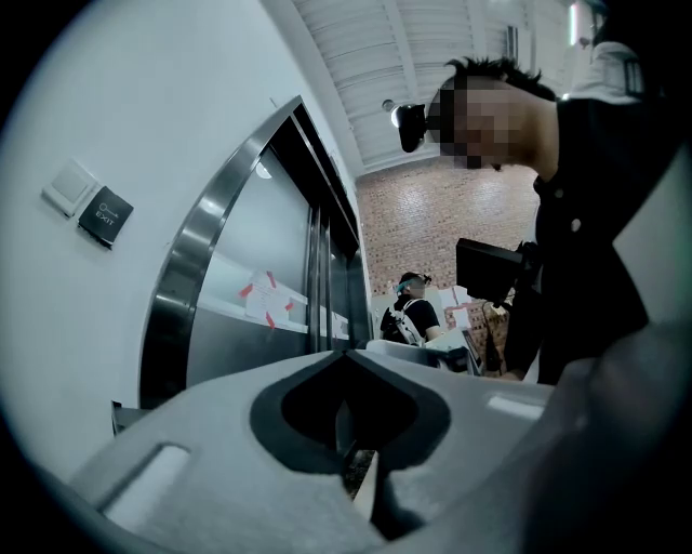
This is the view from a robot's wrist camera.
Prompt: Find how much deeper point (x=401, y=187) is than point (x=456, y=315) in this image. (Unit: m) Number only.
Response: 1.56

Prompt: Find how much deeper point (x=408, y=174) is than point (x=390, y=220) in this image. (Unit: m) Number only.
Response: 0.54

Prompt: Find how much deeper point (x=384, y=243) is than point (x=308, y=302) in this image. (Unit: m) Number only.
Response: 1.94

